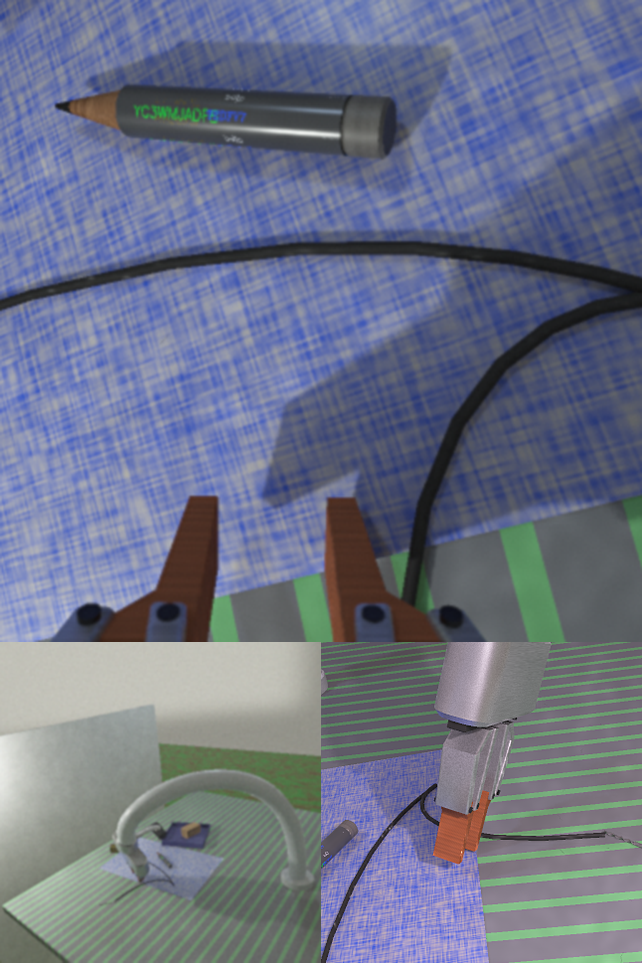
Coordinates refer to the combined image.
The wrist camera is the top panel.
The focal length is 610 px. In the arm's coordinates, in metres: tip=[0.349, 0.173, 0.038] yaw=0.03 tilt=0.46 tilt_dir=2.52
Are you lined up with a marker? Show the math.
Marker: at (247, 119)
Spot straight below the gripper: (286, 521)
Error right in the image ≈ -0.008 m
Error up in the image ≈ 0.114 m
Image right, in the arm's axes = (cos(yaw), sin(yaw)) = (cos(0.03), sin(0.03)) = (1.000, 0.030)
Image up, in the arm's axes = (-sin(yaw), cos(yaw)) = (-0.030, 1.000)
Move = error right × image right + error up × image up = -0.008 × (1.000, 0.030) + 0.114 × (-0.030, 1.000) = (-0.011, 0.114) m
Goal = tip + move = (0.349, 0.173) + (-0.011, 0.114) = (0.338, 0.287) m
Length of the move = √((-0.011)² + 0.114²) = 0.115 m
Lined up (within 0.02 m)? 0.115 ≥ 0.02, so no
